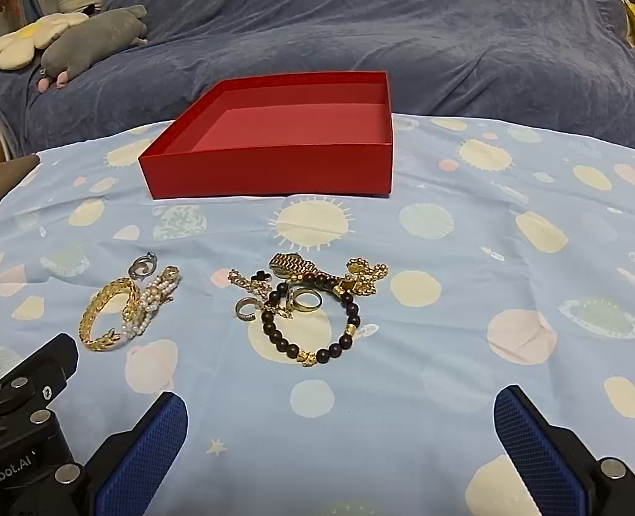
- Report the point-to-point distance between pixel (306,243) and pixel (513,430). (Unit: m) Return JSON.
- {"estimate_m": 0.219}
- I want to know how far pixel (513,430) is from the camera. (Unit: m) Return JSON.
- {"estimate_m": 0.090}
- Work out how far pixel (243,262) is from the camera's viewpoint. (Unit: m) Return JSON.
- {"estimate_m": 0.280}
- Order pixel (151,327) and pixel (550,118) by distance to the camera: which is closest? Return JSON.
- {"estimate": "pixel (151,327)"}
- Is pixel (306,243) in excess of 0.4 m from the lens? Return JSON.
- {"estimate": false}
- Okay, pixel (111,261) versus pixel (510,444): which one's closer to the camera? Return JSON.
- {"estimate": "pixel (510,444)"}
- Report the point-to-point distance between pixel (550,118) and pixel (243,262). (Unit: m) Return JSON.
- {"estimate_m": 0.880}
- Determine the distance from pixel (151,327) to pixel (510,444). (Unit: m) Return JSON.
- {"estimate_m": 0.228}
